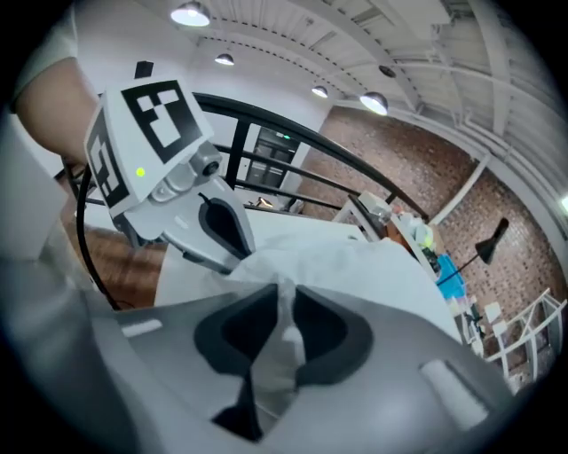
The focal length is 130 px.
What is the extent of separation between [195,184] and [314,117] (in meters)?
6.554

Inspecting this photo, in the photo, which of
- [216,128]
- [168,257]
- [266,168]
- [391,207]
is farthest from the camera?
[266,168]

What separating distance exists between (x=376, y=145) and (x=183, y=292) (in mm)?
4164

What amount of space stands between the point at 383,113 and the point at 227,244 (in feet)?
9.574

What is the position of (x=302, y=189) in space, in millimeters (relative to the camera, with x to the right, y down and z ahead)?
(757, -1433, 5942)

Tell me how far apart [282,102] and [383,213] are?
18.621 ft

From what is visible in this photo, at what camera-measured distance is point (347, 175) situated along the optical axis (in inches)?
143.68

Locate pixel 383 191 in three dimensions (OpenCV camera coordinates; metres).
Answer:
(2.224, -0.653, 2.592)

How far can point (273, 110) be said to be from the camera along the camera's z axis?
4.326 m

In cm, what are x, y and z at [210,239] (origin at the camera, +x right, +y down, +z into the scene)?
(-6.9, 1.8, 11.4)

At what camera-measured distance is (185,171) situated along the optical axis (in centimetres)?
8.9

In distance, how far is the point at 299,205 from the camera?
5.446 meters

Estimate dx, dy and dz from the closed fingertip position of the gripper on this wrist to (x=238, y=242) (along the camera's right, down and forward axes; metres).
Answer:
(-0.048, -0.028, 0.043)

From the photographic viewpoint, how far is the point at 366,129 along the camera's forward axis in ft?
10.080

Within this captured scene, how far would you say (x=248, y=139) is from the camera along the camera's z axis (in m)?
4.886

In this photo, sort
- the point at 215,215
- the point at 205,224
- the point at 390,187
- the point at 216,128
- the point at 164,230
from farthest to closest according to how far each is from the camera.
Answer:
the point at 216,128
the point at 390,187
the point at 215,215
the point at 205,224
the point at 164,230

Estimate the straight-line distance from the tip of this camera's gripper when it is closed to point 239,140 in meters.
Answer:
0.671

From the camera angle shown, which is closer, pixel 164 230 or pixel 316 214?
pixel 164 230

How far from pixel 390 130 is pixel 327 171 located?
242.5cm

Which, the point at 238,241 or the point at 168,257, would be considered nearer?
the point at 238,241

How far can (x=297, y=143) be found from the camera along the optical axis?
18.061ft

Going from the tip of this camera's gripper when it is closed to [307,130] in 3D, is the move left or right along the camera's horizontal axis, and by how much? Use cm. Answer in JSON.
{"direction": "right", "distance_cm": 11.6}

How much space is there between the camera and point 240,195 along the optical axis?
535.5 centimetres

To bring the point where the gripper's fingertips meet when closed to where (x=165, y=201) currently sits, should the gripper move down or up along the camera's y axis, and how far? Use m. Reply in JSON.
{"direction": "up", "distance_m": 0.067}

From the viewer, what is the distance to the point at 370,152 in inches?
116.34

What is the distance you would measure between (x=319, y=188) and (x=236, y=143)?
14.932ft

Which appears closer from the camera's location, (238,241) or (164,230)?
(164,230)
